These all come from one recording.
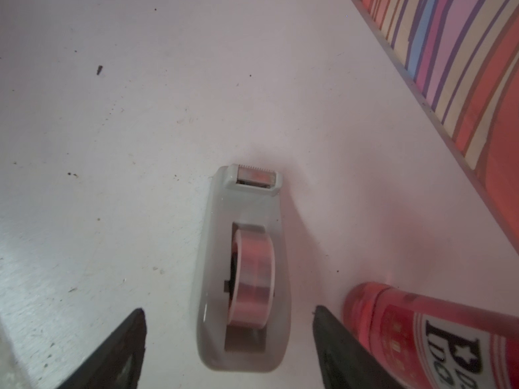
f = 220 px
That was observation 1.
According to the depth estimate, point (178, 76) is 189 millimeters from the camera.
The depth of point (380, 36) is 273 millimeters.
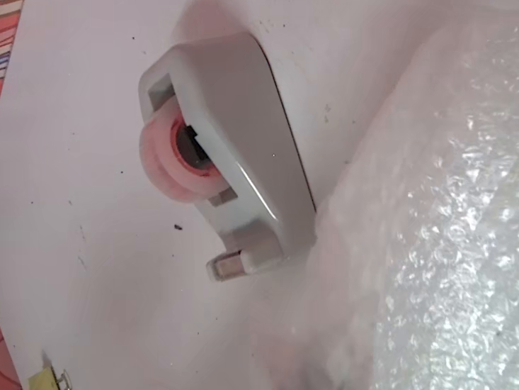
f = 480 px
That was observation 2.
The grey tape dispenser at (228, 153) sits 234 millimeters from the camera.
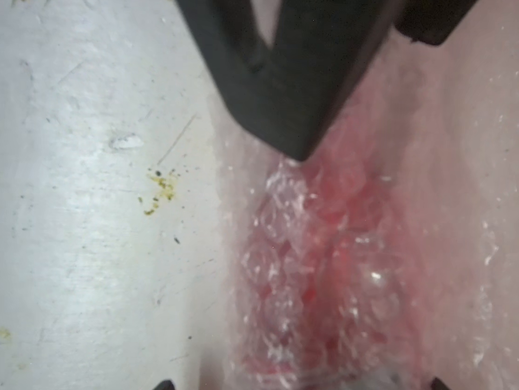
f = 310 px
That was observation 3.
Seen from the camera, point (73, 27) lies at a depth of 117 millimeters.
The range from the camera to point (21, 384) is 115 millimeters.
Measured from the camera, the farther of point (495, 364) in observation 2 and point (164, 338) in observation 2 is point (164, 338) in observation 2.
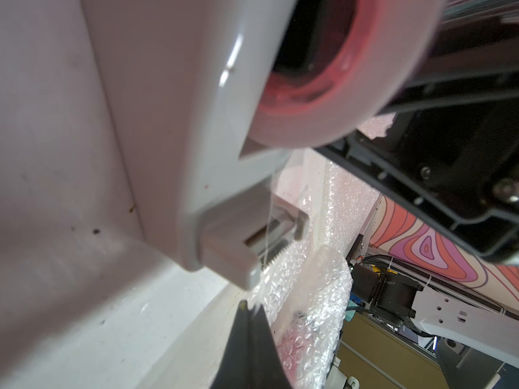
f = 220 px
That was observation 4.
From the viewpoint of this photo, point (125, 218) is 69 millimeters away.
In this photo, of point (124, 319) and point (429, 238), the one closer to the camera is point (124, 319).
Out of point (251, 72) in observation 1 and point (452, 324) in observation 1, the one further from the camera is point (251, 72) in observation 1.
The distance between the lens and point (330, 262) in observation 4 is 255 millimeters.
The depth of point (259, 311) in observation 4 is 87 millimeters.
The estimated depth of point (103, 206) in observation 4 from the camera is 62 millimeters.
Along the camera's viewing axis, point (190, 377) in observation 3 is 119 millimeters out.
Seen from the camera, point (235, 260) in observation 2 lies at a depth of 265 millimeters.
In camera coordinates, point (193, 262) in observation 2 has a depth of 359 millimeters.
